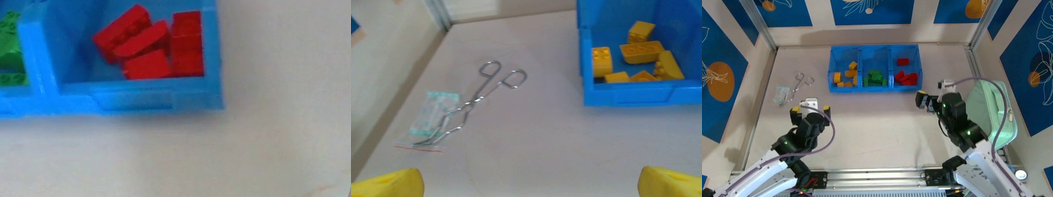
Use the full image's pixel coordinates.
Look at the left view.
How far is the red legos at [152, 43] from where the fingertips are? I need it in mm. Around 285 millimeters, I'd say.
